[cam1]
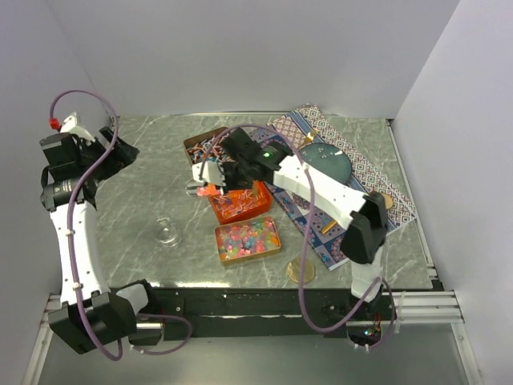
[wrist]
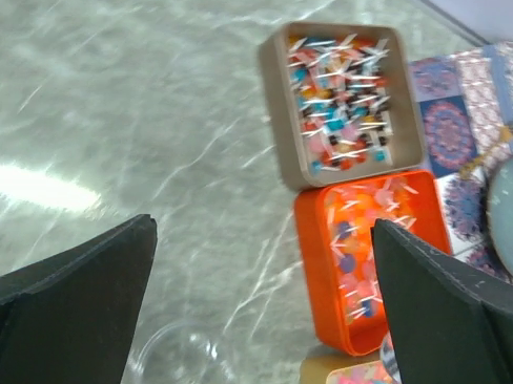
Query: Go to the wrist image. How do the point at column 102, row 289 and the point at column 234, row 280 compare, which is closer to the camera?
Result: the point at column 102, row 289
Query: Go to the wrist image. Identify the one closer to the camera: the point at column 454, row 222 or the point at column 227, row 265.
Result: the point at column 227, row 265
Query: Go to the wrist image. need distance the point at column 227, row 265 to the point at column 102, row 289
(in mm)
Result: 333 mm
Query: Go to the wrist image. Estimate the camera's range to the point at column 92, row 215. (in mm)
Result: 386 mm
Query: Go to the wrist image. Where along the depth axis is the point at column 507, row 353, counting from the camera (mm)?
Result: 61 mm
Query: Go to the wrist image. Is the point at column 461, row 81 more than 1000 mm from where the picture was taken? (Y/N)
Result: N
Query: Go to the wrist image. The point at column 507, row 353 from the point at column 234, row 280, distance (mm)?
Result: 390 mm
